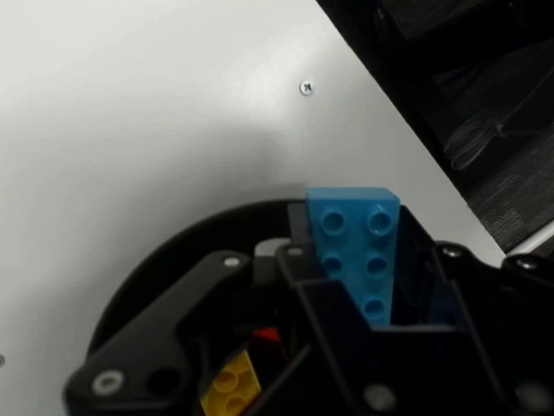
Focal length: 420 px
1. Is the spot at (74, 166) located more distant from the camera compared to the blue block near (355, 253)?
yes
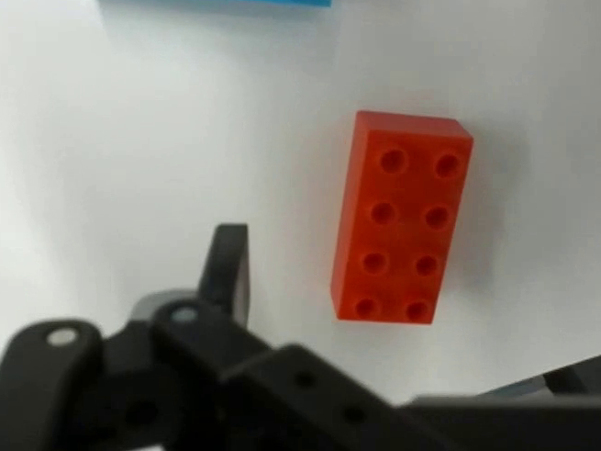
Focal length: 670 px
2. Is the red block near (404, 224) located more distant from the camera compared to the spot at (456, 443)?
yes
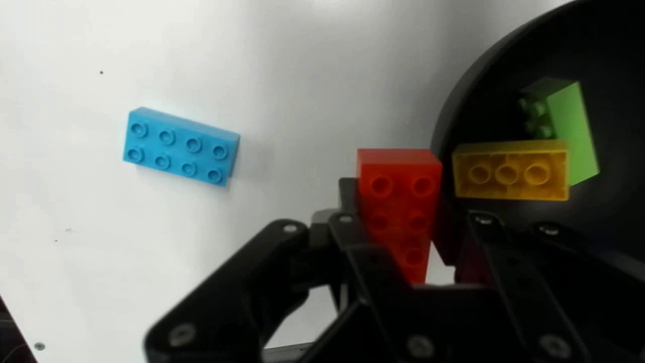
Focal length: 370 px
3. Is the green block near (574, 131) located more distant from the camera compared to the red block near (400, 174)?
yes
